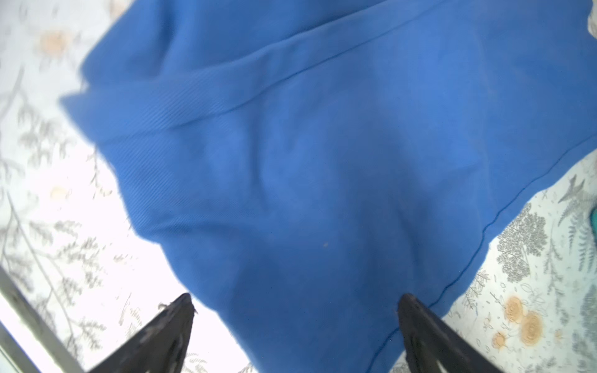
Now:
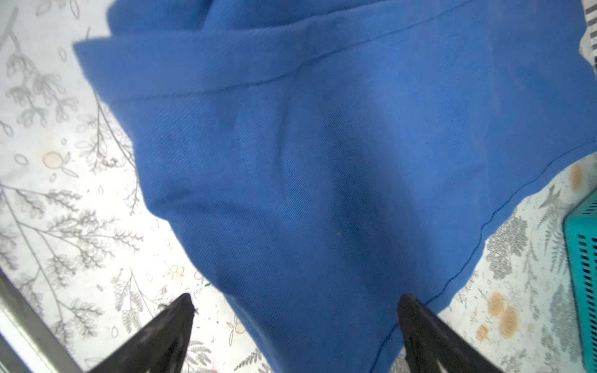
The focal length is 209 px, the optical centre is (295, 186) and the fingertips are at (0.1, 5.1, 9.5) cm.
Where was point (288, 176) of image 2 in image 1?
[269, 192]
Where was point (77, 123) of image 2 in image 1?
[77, 160]
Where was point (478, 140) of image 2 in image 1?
[473, 137]
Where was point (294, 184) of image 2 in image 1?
[276, 198]
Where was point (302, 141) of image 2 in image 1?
[278, 158]
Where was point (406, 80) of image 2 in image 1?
[384, 85]
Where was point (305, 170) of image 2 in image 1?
[284, 186]
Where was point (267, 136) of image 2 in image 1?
[240, 158]
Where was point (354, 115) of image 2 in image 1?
[332, 126]
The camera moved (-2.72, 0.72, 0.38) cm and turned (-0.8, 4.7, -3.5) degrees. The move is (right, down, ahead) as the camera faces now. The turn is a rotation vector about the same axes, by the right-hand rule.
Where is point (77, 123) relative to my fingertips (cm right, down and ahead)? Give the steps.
In image 1: (77, 160)
Lens distortion: small
Corrected for the turn = (77, 160) rotated by (0.8, -4.7, 3.5) degrees = (40, 139)
Disparity in x = 40 - 77 = -37 px
Pixels from centre = 40 - 295 = -255 px
Depth = (focal length * move right - pixels from centre * move ahead) / disparity = (209 * (-2.72) - (-255) * 0.38) / (-37) = (-568.48 - (-96.9)) / (-37) = -471.58 / (-37) = 12.7 cm
Right of the camera ≈ -13.3 cm
Down from the camera ≈ -3.6 cm
Offset = (right, down, depth) - fingertips = (-13.3, -3.6, 12.7) - (0.1, 5.1, 9.5) = (-13.4, -8.7, 3.2) cm
Between the fingers? no
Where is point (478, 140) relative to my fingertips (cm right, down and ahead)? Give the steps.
In image 1: (473, 137)
Lens distortion: small
Corrected for the turn = (473, 137) rotated by (0.8, -4.7, 3.5) degrees = (448, 147)
Disparity in x = 448 - 478 = -30 px
Pixels from centre = 448 - 295 = 153 px
Depth = (focal length * move right - pixels from centre * move ahead) / disparity = (209 * (-2.72) - 153 * 0.38) / (-30) = (-568.48 - 58.14) / (-30) = -626.62 / (-30) = 20.9 cm
Right of the camera ≈ 18.4 cm
Down from the camera ≈ -4.3 cm
Offset = (right, down, depth) - fingertips = (18.4, -4.3, 20.9) - (0.1, 5.1, 9.5) = (18.3, -9.4, 11.4) cm
Between the fingers? no
